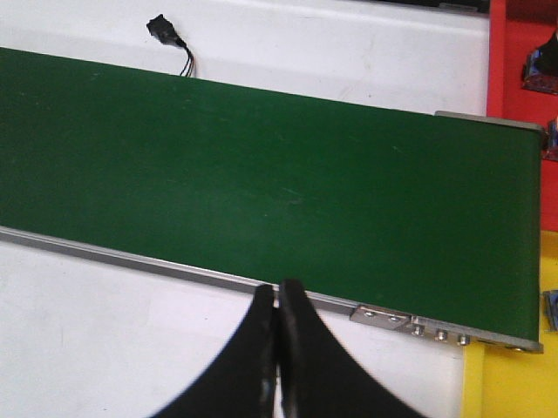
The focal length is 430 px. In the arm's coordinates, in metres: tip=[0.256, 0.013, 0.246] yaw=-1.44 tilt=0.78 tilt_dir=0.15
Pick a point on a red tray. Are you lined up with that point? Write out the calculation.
Red tray: at (521, 25)
Where the gripper would land if lowered vertically: (293, 360)
Gap right in the picture ≈ 0.237 m
Gap up in the picture ≈ 0.313 m
Picture right, in the arm's axes = (cos(yaw), sin(yaw)) = (cos(-1.44), sin(-1.44)) = (0.130, -0.991)
Picture up, in the arm's axes = (-sin(yaw), cos(yaw)) = (0.991, 0.130)
Move = gap right · picture right + gap up · picture up = 0.237 · (0.130, -0.991) + 0.313 · (0.991, 0.130) = (0.341, -0.194) m
Goal = tip + move = (0.256, 0.013) + (0.341, -0.194) = (0.597, -0.181) m
Length of the move = √(0.341² + (-0.194)²) = 0.392 m
Lined up (within 0.02 m)? 0.392 ≥ 0.02, so no
